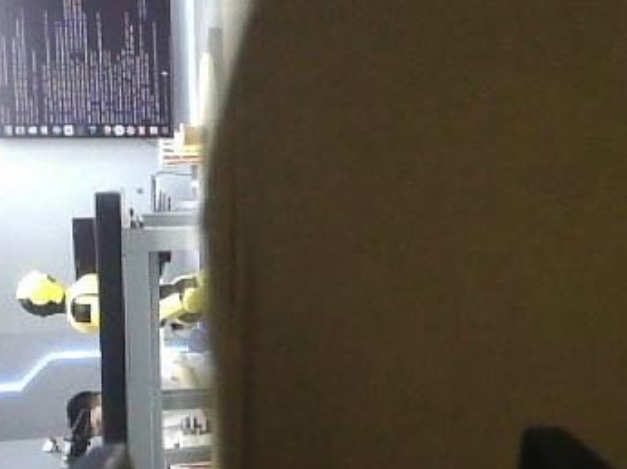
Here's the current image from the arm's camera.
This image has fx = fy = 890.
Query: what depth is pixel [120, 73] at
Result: I'd estimate 395.2 cm.
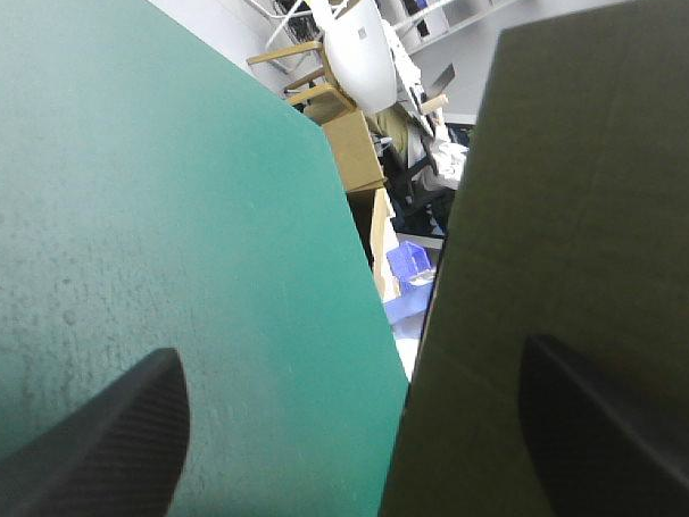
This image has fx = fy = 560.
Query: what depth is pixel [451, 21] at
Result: I'd estimate 420.3 cm.
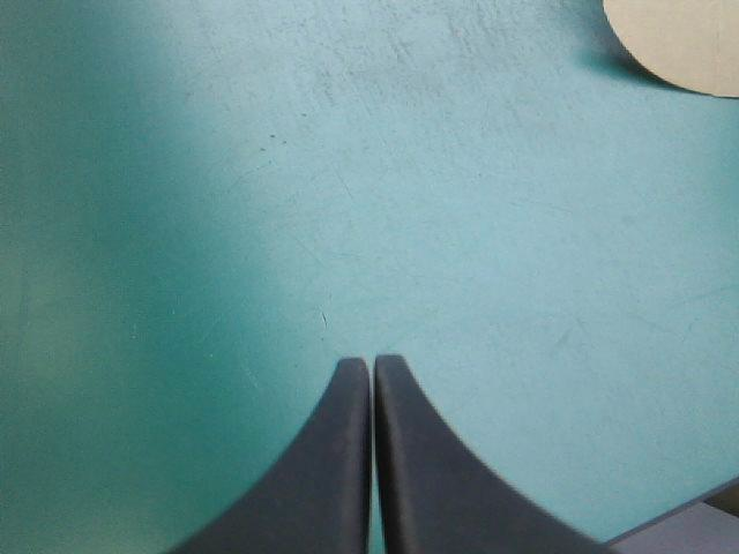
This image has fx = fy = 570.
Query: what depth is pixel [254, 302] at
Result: I'd estimate 36.7 cm.
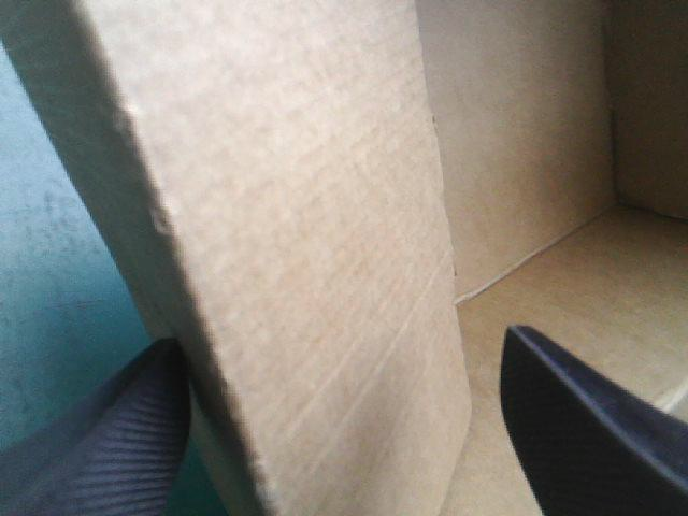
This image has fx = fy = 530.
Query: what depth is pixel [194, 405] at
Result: I'd estimate 13.3 cm.
